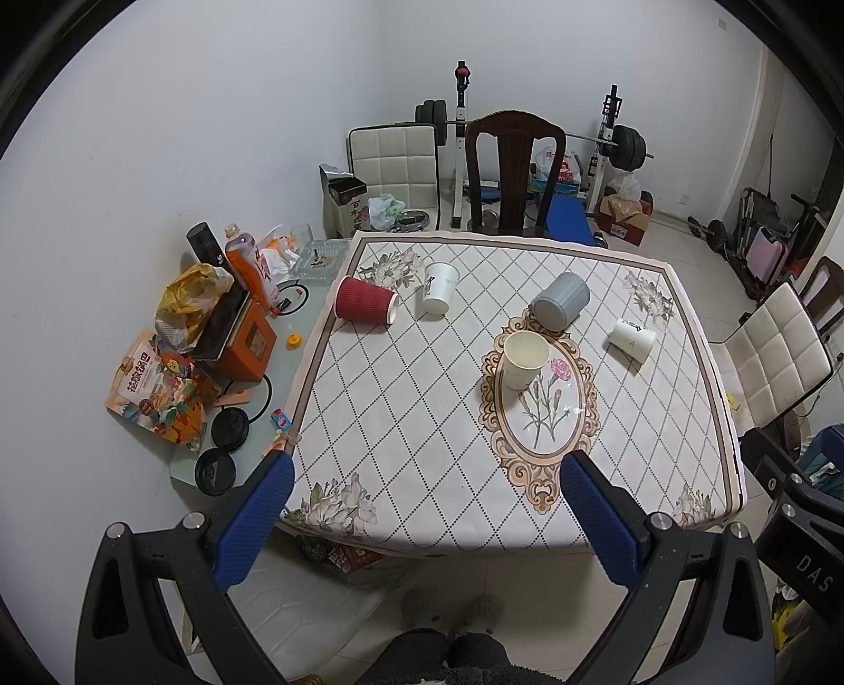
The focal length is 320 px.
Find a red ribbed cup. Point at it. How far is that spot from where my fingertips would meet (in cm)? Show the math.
Where the fingertips would meet: at (424, 440), depth ~ 13.1 cm
Red ribbed cup: at (365, 307), depth ~ 59.6 cm
Forward = object depth - fingertip depth = 59.6 - 13.1 = 46.5 cm
Right of the fingertips ~ -11.1 cm
Down from the fingertips ~ -12.5 cm
Total distance = sqrt(forward**2 + right**2 + down**2) = sqrt(46.5**2 + (-11.1)**2 + (-12.5)**2) = 49.4 cm
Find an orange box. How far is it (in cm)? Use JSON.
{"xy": [237, 343], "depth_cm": 50.1}
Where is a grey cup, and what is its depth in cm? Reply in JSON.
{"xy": [560, 302], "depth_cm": 55.3}
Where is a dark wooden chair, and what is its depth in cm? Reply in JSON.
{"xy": [514, 169], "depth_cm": 114.6}
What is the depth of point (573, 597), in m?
0.824
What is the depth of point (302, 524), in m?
0.435
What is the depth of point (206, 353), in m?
0.468
